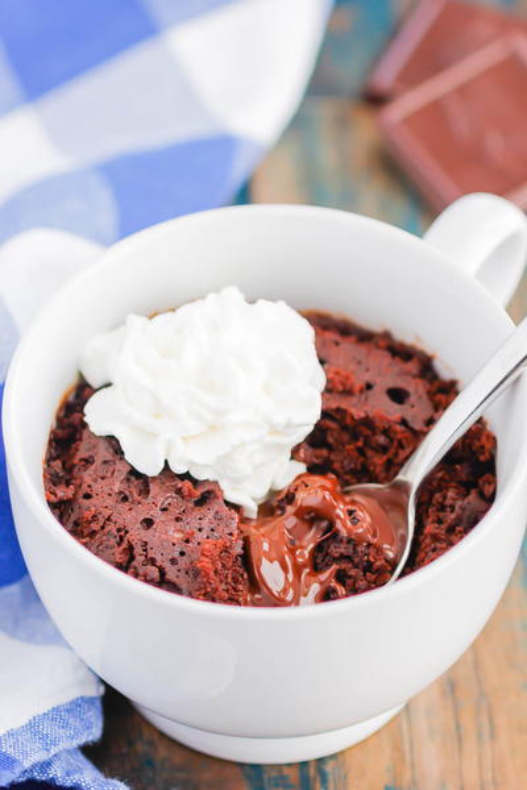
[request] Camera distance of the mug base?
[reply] About 34.6 centimetres.
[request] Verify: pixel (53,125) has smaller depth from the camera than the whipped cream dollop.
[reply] No.
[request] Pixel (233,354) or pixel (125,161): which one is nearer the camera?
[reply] Pixel (233,354).
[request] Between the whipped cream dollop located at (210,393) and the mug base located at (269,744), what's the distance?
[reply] About 7.3 centimetres.
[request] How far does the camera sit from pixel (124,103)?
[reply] About 43.9 centimetres.
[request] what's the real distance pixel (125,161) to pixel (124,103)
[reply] About 2.0 centimetres.
